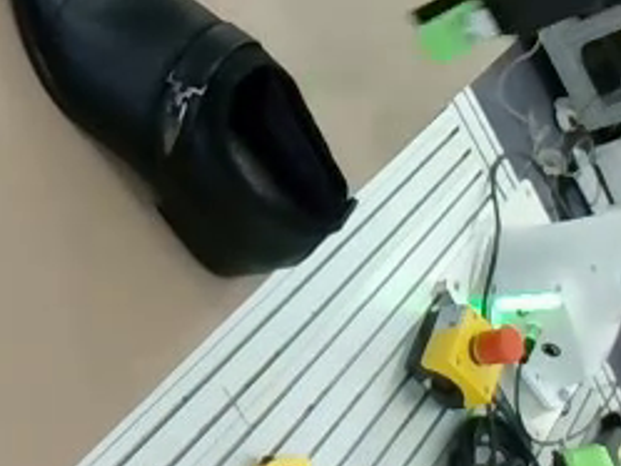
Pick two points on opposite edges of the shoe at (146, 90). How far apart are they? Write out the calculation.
Actual span ≈ 10.1 cm
Edge pixels: (95, 138), (223, 20)
Apparent span = √((223 - 95)² + (138 - 20)²) = 174 px
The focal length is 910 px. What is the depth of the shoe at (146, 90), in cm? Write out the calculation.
Depth = focal length × actual span / apparent span = 910 × 10.1 / 174 = 52.8 cm
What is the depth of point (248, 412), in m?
0.75
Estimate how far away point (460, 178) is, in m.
1.02
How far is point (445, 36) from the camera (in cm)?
52.8
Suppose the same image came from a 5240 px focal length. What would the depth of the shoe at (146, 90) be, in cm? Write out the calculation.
Depth = focal length × actual span / apparent span = 5240 × 10.1 / 174 = 304.2 cm
